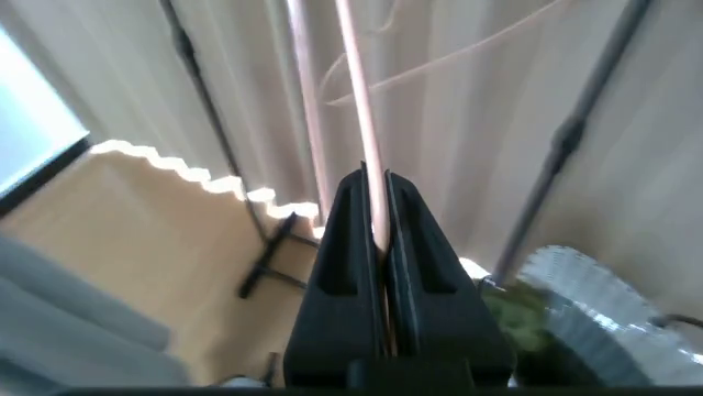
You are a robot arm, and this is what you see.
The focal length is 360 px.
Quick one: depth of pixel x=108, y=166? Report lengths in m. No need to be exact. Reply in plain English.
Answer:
From where the picture was taken, pixel x=108, y=166 is about 1.74 m away.
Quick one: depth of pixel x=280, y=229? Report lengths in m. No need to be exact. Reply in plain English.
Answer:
From where the picture was taken, pixel x=280, y=229 is about 1.46 m away.
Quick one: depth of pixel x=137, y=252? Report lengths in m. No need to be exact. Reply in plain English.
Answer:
From where the picture was taken, pixel x=137, y=252 is about 1.48 m away.
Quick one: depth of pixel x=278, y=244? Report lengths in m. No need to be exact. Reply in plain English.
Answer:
From where the picture was taken, pixel x=278, y=244 is about 1.43 m away.
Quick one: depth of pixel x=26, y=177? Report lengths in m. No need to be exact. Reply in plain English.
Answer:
From where the picture was taken, pixel x=26, y=177 is about 1.75 m away.
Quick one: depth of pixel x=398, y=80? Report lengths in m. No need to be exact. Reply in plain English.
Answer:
From where the picture was taken, pixel x=398, y=80 is about 0.79 m away.
